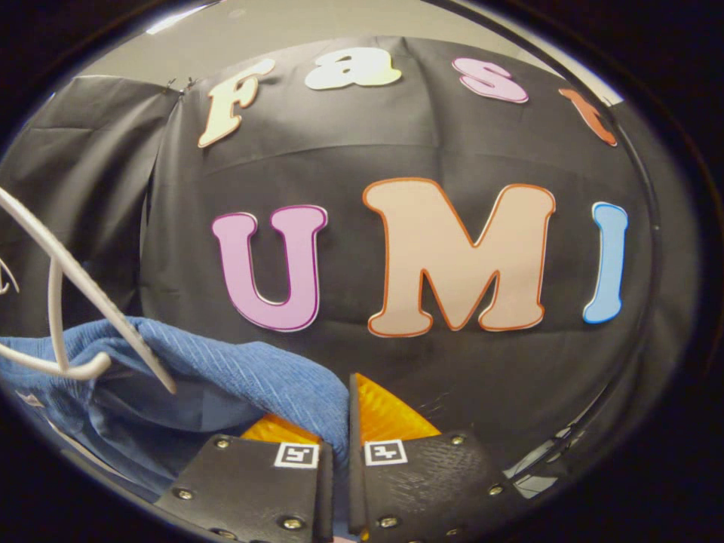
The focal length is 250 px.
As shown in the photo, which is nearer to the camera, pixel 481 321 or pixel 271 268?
pixel 481 321

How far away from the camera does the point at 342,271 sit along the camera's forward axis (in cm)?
42.1

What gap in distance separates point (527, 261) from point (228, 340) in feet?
2.151

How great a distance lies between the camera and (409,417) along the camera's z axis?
0.290 feet

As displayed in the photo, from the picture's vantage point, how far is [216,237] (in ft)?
1.582

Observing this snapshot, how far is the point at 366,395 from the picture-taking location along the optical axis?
111 mm

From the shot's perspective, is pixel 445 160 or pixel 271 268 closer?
pixel 445 160

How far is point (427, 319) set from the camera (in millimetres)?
394

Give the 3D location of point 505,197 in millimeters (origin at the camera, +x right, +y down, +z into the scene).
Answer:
(250, -143, 341)

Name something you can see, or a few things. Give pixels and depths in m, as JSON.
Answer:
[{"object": "garment", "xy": [215, 369], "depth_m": 0.090}]

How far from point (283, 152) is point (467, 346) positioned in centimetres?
56.3

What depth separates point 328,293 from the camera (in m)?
0.432

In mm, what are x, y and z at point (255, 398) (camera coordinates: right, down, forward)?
(-47, 66, 87)

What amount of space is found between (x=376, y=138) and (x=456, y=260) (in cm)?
29.0

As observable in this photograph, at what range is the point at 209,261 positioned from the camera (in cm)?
48.8

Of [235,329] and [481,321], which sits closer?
[481,321]

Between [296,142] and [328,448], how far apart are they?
0.536 m

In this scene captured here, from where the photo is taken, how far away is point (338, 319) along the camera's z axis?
0.432 m
